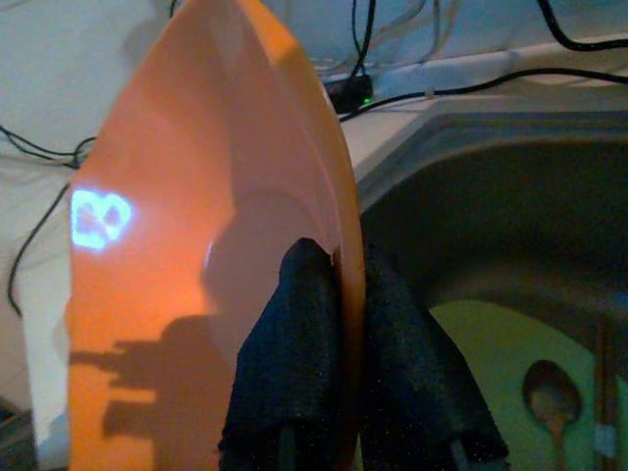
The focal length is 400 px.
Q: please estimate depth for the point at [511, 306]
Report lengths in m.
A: 0.416
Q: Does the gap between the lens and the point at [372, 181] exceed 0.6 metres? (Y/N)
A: N
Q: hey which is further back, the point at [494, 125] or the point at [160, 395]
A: point at [494, 125]
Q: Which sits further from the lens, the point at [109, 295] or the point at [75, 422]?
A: point at [109, 295]
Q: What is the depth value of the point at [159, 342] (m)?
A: 0.202
